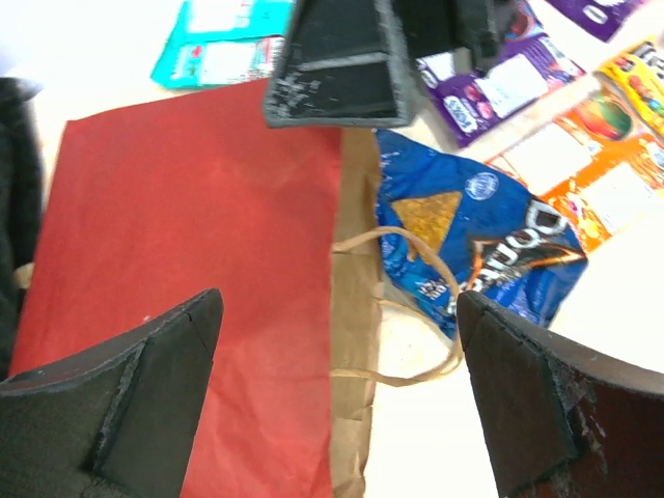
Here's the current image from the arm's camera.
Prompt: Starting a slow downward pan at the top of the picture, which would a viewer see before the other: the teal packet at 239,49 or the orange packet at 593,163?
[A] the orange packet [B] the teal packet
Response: B

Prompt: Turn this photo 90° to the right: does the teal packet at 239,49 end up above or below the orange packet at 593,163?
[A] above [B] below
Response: A

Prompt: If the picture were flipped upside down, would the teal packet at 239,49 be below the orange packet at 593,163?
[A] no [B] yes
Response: B

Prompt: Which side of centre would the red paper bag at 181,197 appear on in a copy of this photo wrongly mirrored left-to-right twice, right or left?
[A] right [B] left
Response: B

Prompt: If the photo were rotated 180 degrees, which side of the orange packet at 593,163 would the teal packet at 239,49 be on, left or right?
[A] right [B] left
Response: A

